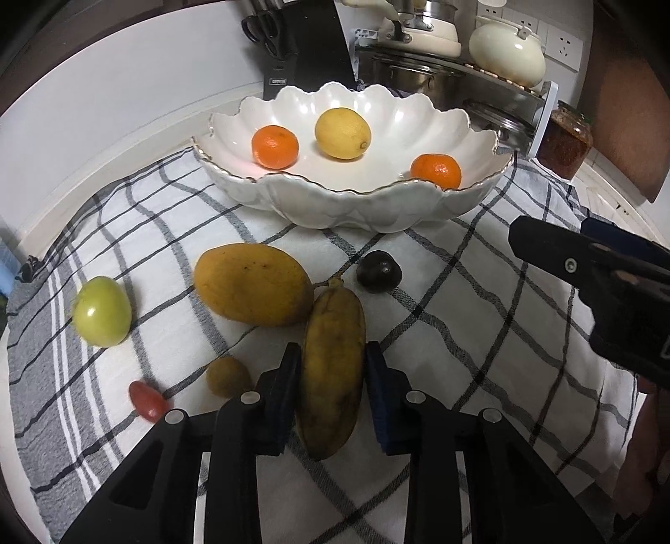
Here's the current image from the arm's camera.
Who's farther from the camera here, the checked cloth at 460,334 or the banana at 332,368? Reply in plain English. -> Of the two, the checked cloth at 460,334 and the banana at 332,368, the farther is the checked cloth.
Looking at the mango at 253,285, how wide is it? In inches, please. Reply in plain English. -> To grasp the mango at 253,285, the gripper must open about 1.8 inches.
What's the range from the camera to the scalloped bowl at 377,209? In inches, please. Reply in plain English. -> Measured from the camera, the scalloped bowl at 377,209 is 5.3 inches away.
